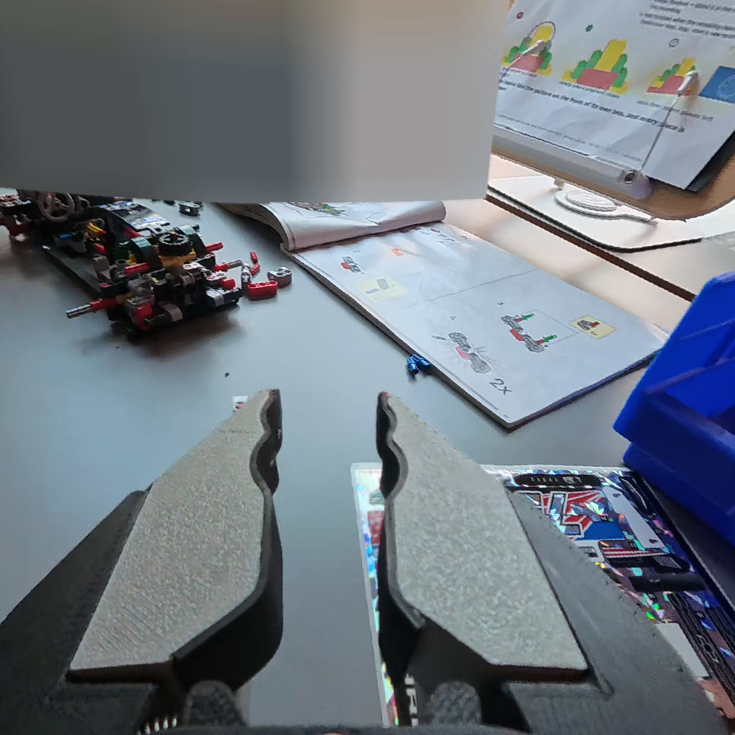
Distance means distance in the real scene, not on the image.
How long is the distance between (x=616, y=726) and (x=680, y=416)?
205 millimetres

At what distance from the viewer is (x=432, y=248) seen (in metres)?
0.467

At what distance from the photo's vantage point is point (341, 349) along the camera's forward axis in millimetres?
326

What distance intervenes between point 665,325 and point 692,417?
218mm

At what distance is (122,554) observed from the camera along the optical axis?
0.072 metres

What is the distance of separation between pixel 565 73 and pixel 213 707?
63.1cm

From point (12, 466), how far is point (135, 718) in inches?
8.39

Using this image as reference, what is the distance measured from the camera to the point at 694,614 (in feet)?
0.646

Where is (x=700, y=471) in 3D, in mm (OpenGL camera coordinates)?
(148, -50, -220)

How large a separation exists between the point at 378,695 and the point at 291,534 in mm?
75

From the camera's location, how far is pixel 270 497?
90mm

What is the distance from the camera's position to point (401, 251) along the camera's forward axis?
17.92 inches

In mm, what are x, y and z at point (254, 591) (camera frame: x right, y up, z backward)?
(-18, -35, -67)

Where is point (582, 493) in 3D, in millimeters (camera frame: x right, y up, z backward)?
(110, -68, -246)

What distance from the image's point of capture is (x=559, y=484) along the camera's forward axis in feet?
0.815

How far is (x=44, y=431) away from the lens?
0.748 feet

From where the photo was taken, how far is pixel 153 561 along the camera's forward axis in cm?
7.1
